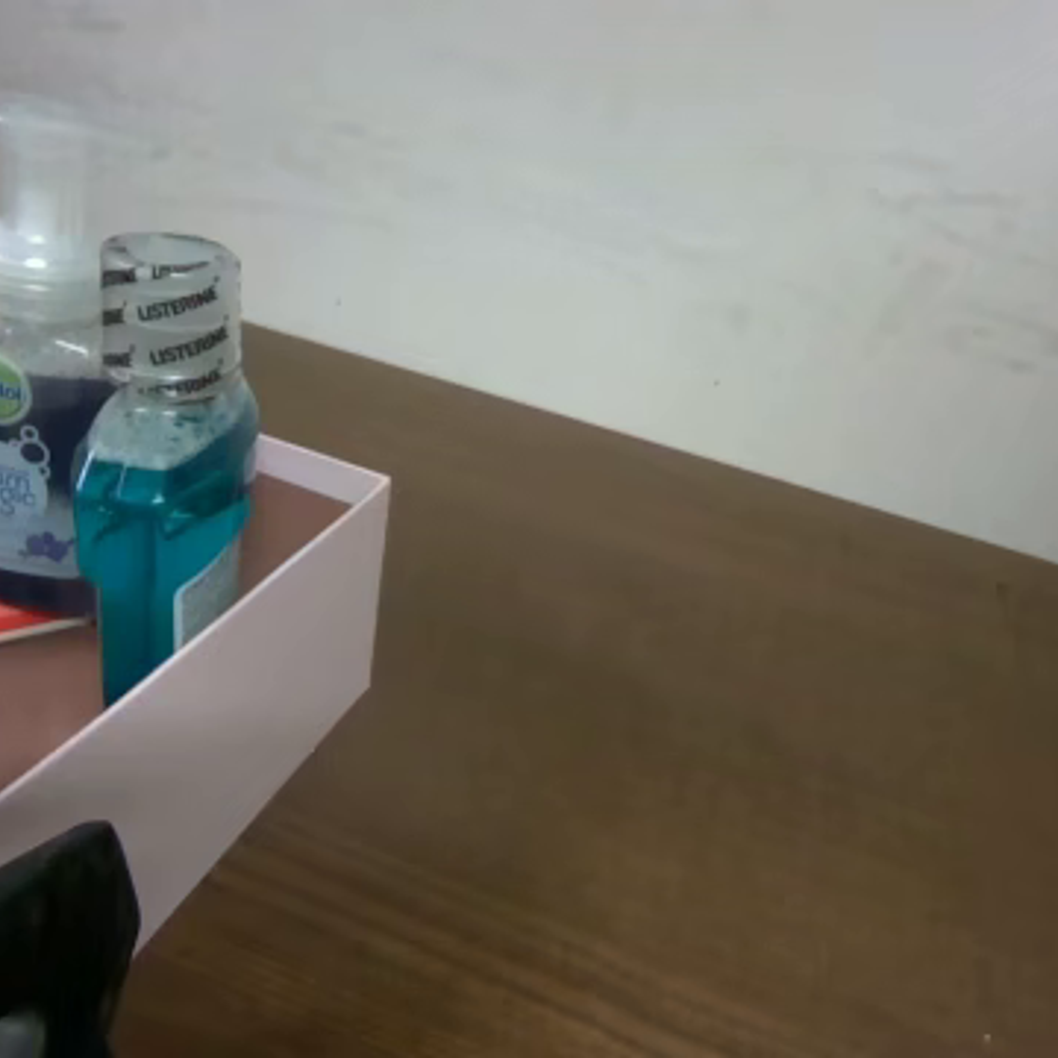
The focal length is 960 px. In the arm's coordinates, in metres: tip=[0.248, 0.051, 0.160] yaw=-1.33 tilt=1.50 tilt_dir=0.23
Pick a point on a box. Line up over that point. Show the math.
Box: at (168, 765)
Going straight down, the gripper lands: below the picture
Offset right in the picture ≈ -0.087 m
Offset up in the picture ≈ 0.114 m
Picture right, in the arm's axes = (cos(yaw), sin(yaw)) = (cos(-1.33), sin(-1.33)) = (0.238, -0.971)
Picture up, in the arm's axes = (-sin(yaw), cos(yaw)) = (0.971, 0.238)
Move = offset right · picture right + offset up · picture up = -0.087 · (0.238, -0.971) + 0.114 · (0.971, 0.238) = (0.090, 0.112) m
New position = tip + move = (0.248, 0.051) + (0.090, 0.112) = (0.338, 0.163) m
Distance to move = √(0.090² + 0.112²) = 0.144 m
Lined up before moving (within 0.02 m)? 0.144 ≥ 0.02, so no
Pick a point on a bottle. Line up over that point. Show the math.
Bottle: at (168, 454)
Going straight down, the gripper lands: below the picture
Offset right in the picture ≈ -0.098 m
Offset up in the picture ≈ 0.143 m
Picture right, in the arm's axes = (cos(yaw), sin(yaw)) = (cos(-1.33), sin(-1.33)) = (0.238, -0.971)
Picture up, in the arm's axes = (-sin(yaw), cos(yaw)) = (0.971, 0.238)
Move = offset right · picture right + offset up · picture up = -0.098 · (0.238, -0.971) + 0.143 · (0.971, 0.238) = (0.116, 0.129) m
New position = tip + move = (0.248, 0.051) + (0.116, 0.129) = (0.364, 0.180) m
Distance to move = √(0.116² + 0.129²) = 0.173 m
Lined up before moving (within 0.02 m)? 0.173 ≥ 0.02, so no
